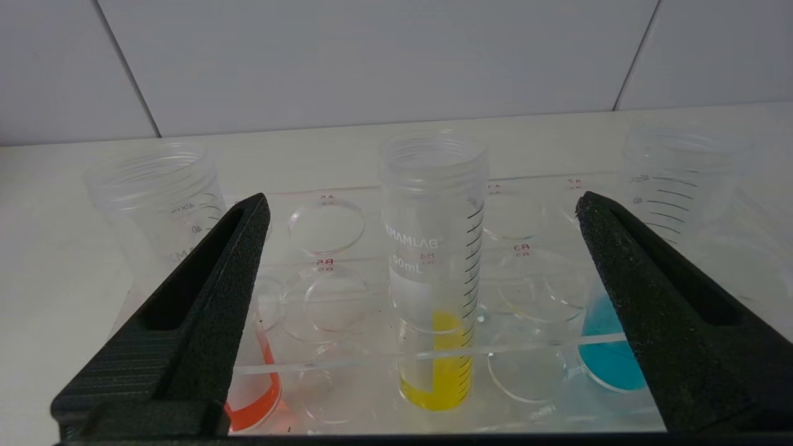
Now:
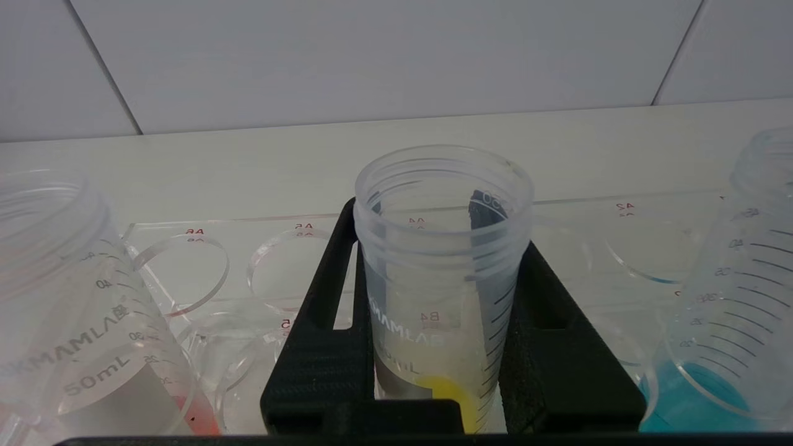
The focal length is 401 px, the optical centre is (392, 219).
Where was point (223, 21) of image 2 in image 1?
[244, 40]
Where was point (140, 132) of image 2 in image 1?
[159, 135]
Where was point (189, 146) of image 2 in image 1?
[209, 149]
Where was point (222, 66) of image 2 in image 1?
[241, 79]
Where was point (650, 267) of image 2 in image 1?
hidden
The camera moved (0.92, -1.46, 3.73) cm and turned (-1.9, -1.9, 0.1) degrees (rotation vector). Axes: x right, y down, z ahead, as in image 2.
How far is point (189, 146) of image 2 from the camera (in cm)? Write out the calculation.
In image 1: (209, 149)
Lens distortion: small
With the camera's turn undone = (209, 149) rotated by (1.9, 1.9, -0.1) degrees = (224, 137)
Disparity in x = 224 - 189 = 35 px
Pixels from centre = 224 - 392 = -168 px
Depth = (focal length × move right - pixels from centre × move ahead) / disparity = (401 × 0.92 - (-168) × 3.73) / 35 = (368.92 - (-626.64)) / 35 = 995.56 / 35 = 28.4 cm
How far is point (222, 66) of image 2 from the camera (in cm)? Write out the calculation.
In image 1: (241, 79)
Lens distortion: small
With the camera's turn undone = (241, 79) rotated by (1.9, 1.9, -0.1) degrees = (254, 66)
Disparity in x = 254 - 222 = 32 px
Pixels from centre = 254 - 392 = -138 px
Depth = (focal length × move right - pixels from centre × move ahead) / disparity = (401 × 0.92 - (-138) × 3.73) / 32 = (368.92 - (-514.74)) / 32 = 883.66 / 32 = 27.6 cm
